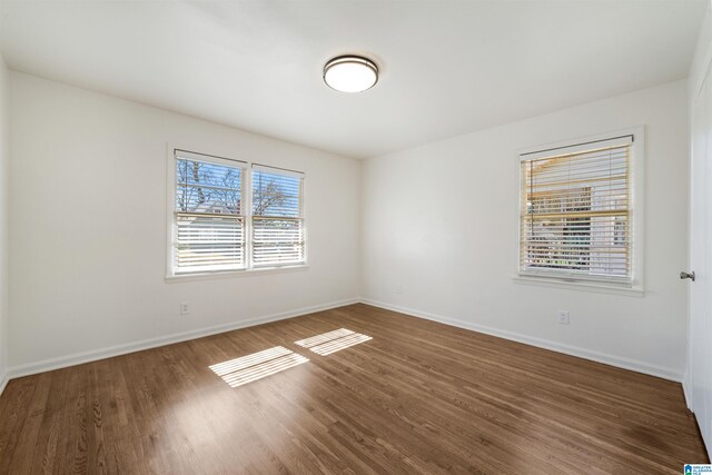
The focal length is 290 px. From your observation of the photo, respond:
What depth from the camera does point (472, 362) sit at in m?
2.90

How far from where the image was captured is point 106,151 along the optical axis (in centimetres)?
294

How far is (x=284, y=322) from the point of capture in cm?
418

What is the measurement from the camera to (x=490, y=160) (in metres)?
3.75

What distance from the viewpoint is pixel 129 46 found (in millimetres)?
2176

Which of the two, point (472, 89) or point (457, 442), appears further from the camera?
point (472, 89)

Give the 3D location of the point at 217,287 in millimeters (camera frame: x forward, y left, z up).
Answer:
(3699, 1749, -632)

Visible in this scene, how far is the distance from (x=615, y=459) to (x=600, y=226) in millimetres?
2151

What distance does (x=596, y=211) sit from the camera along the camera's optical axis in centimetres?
297

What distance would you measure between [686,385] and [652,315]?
596 mm

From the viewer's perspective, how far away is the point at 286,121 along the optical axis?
142 inches

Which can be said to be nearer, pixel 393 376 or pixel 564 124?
pixel 393 376

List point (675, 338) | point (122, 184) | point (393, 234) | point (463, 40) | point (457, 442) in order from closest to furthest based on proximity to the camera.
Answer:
point (457, 442) < point (463, 40) < point (675, 338) < point (122, 184) < point (393, 234)

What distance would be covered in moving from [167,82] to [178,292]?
219 centimetres

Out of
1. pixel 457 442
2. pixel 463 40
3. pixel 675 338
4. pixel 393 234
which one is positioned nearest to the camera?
pixel 457 442

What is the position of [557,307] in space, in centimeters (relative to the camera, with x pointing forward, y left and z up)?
(319, -220, -76)

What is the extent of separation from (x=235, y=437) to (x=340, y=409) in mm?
698

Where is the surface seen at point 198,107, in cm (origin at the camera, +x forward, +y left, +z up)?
(321, 173, 143)

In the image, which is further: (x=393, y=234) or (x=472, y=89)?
(x=393, y=234)

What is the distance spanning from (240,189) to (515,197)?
3488 millimetres

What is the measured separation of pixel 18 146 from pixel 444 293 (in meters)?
4.79

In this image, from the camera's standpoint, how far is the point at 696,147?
78.3 inches

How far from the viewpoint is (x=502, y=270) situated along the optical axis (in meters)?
3.63
